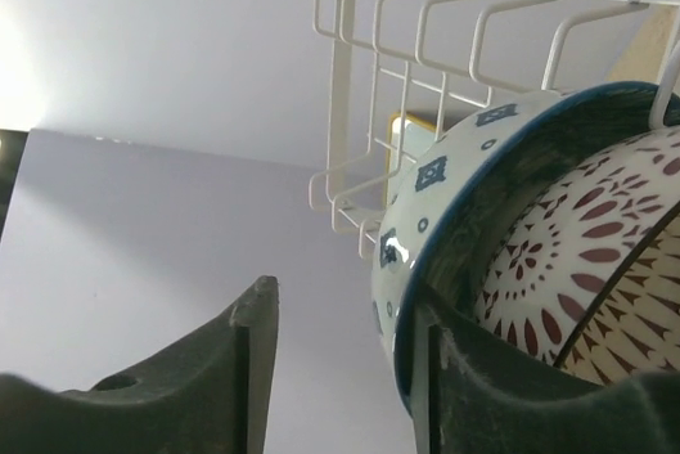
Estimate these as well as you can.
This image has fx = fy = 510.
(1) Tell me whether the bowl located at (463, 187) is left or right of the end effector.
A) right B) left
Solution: A
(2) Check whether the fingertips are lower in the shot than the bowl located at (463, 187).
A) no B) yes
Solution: B
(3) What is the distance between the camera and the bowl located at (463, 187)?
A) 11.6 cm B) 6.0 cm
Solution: A
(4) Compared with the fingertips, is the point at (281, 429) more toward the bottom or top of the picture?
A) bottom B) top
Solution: A
